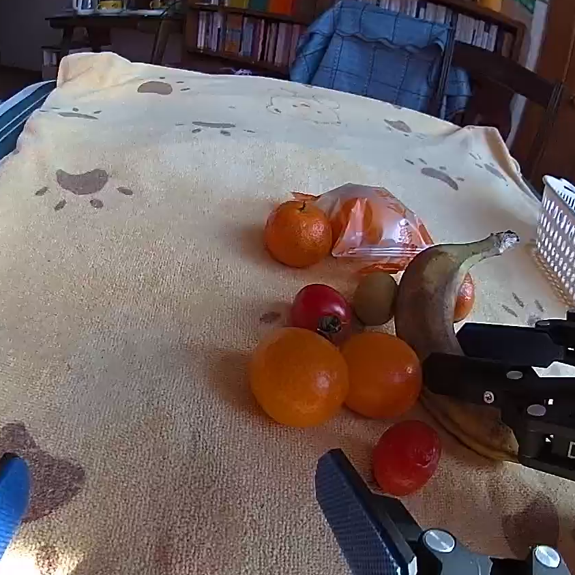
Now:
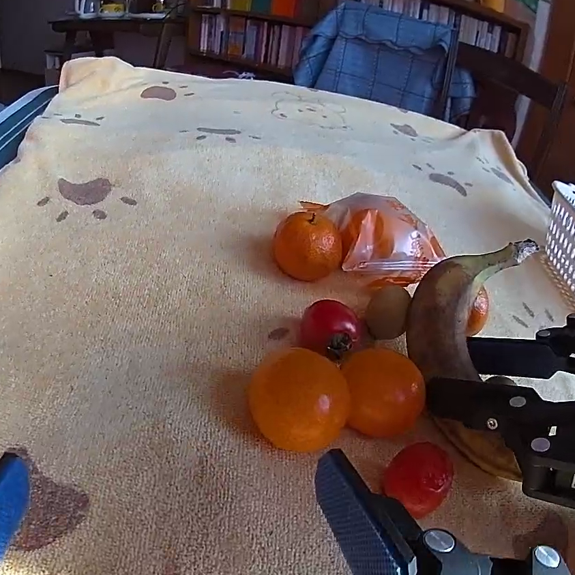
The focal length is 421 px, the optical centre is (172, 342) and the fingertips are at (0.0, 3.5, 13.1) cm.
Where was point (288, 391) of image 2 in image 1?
[287, 370]
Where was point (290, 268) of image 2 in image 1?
[281, 255]
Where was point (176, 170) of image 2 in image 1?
[171, 163]
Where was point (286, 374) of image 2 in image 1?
[284, 354]
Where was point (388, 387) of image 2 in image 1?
[384, 369]
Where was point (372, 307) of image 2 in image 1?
[360, 293]
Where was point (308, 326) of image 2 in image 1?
[298, 310]
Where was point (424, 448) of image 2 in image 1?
[413, 426]
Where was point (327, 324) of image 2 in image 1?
[317, 307]
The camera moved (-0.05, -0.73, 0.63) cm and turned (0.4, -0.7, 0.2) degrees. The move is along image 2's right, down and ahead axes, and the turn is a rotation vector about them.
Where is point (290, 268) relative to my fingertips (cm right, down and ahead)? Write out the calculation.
Same point in image 1: (281, 255)
Lens distortion: small
With the camera's turn undone = (281, 255) rotated by (-0.4, 0.7, -0.2) degrees = (286, 257)
Shift in y = 257 - 268 = -11 px
Pixels from centre = 257 - 342 = -85 px
Depth = (focal length · move down - pixels from centre · move ahead) / shift = (421 · (-0.73) - (-85) · 0.63) / (-11) = (-307.33 - (-53.55)) / (-11) = -253.78 / (-11) = 23.1 cm
Right of the camera ≈ 6.7 cm
Down from the camera ≈ -4.2 cm
Offset = (right, down, depth) - fingertips = (6.7, -4.2, 23.1) - (0.0, 3.5, 13.1) = (6.7, -7.7, 10.0) cm
Is that point where the fingertips would close? no
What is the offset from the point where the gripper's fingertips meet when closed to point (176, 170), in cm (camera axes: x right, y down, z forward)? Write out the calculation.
Same point in image 1: (171, 163)
Lens distortion: too large to triangulate
Depth ≈ 30.8 cm
Right of the camera ≈ 0.3 cm
Down from the camera ≈ -13.3 cm
Offset = (right, down, depth) - fingertips = (0.3, -13.3, 30.8) - (0.0, 3.5, 13.1) = (0.3, -16.8, 17.7) cm
Is that point where the fingertips would close? no
